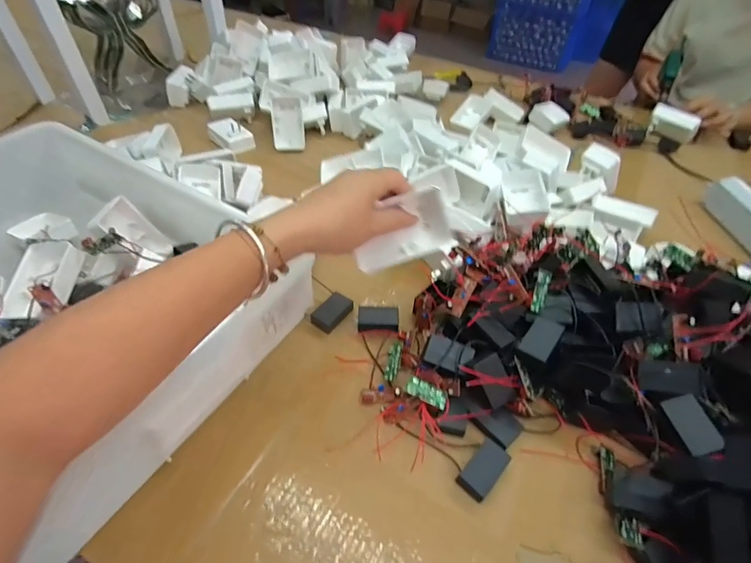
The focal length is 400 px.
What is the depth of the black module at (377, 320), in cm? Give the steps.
Endpoints: (357, 318), (399, 318)
Real span: about 5.0 cm
Apparent span = 399 - 357 = 42 px
Depth = focal length * real span / apparent span = 400 * 5.0 / 42 = 47.6 cm
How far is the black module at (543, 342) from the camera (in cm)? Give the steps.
Endpoints: (553, 321), (526, 366)
Real span: about 5.2 cm
Apparent span = sqrt((553 - 526)^2 + (366 - 321)^2) = 52 px
Depth = focal length * real span / apparent span = 400 * 5.2 / 52 = 40.0 cm
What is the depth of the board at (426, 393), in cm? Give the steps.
Endpoints: (406, 382), (446, 402)
Real span: about 4.3 cm
Apparent span = sqrt((446 - 406)^2 + (402 - 382)^2) = 45 px
Depth = focal length * real span / apparent span = 400 * 4.3 / 45 = 38.2 cm
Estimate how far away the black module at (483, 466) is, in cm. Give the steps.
Endpoints: (500, 447), (467, 492)
Real span: about 5.1 cm
Apparent span = sqrt((500 - 467)^2 + (492 - 447)^2) = 56 px
Depth = focal length * real span / apparent span = 400 * 5.1 / 56 = 36.4 cm
